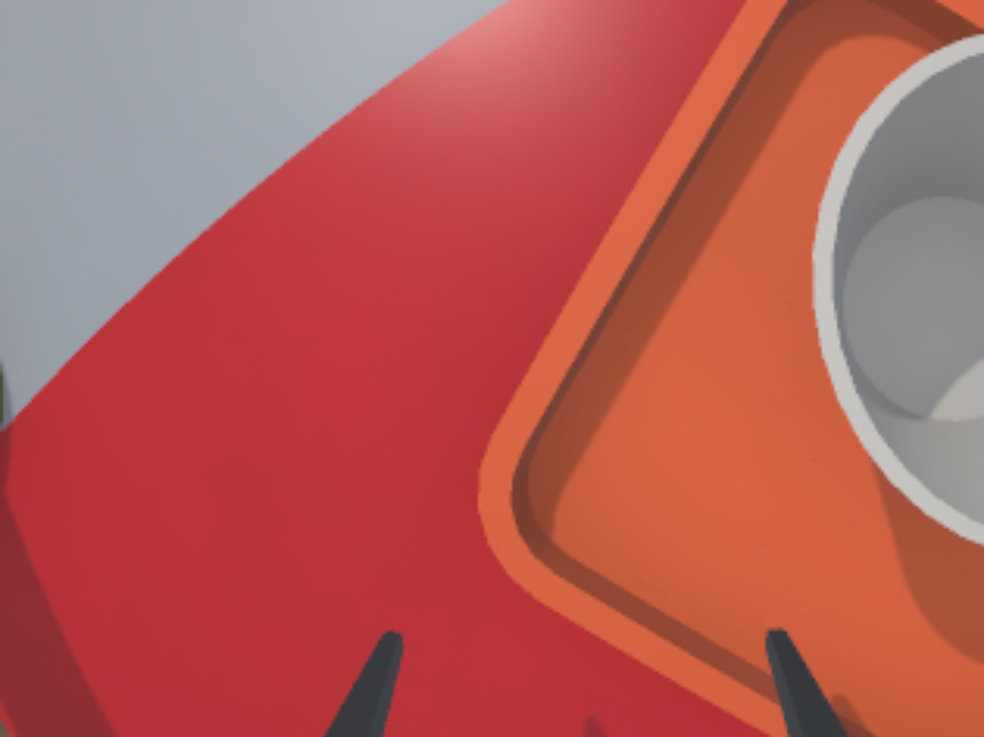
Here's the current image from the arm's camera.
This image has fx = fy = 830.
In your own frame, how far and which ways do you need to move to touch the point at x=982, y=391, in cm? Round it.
right by 10, up by 3, forward by 5
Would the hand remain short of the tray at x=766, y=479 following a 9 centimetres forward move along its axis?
no
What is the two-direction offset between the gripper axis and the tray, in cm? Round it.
right by 4, up by 0
